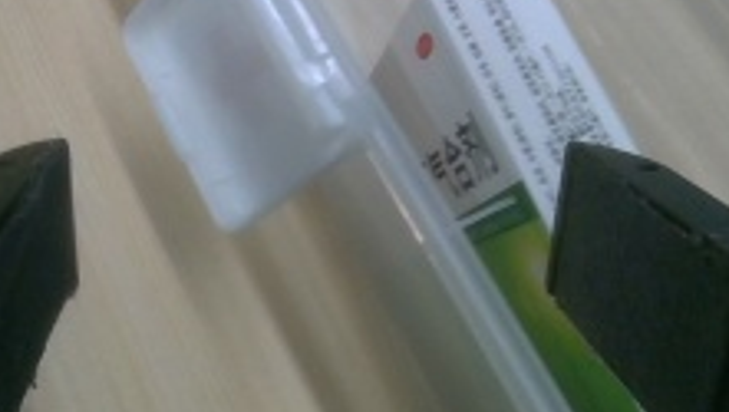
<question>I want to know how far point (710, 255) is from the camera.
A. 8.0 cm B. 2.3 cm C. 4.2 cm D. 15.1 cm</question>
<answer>A</answer>
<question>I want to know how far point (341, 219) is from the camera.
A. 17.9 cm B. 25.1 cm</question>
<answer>B</answer>
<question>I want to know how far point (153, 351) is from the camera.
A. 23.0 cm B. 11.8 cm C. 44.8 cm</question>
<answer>A</answer>
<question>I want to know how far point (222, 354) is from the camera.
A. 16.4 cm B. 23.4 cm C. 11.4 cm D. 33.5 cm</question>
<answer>B</answer>
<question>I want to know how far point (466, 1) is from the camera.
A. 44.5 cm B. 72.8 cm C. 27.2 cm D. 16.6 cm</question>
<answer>D</answer>
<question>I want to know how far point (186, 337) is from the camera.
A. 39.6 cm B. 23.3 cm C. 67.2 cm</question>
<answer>B</answer>
